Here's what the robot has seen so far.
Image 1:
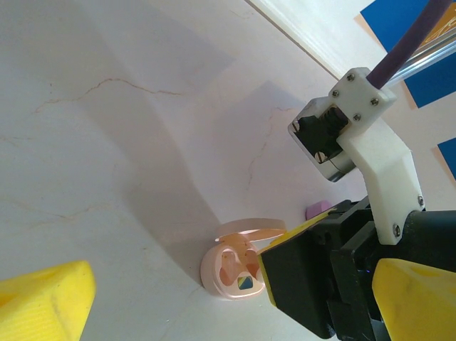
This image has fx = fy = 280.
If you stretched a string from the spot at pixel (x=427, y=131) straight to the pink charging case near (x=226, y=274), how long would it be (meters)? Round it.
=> 0.75 m
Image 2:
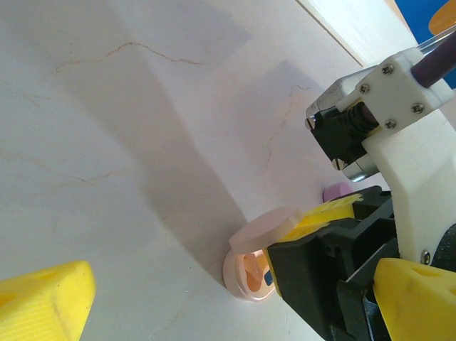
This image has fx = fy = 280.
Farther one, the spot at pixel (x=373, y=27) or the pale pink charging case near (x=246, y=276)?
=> the spot at pixel (x=373, y=27)
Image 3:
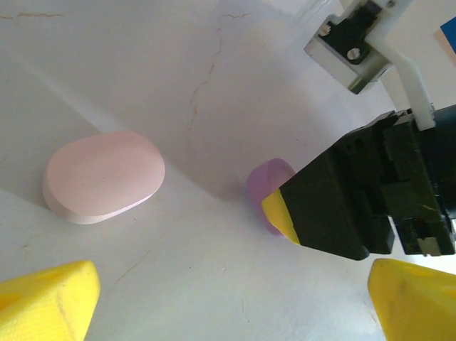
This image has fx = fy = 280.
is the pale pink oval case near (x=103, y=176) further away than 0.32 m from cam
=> no
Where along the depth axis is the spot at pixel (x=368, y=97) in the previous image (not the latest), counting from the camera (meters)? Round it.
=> 0.09 m
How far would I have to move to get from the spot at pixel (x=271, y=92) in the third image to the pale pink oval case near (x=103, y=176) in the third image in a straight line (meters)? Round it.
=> 0.22 m
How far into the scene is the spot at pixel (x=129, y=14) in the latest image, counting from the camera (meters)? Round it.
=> 0.22 m
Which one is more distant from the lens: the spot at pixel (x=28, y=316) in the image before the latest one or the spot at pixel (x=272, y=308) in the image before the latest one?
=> the spot at pixel (x=272, y=308) in the image before the latest one
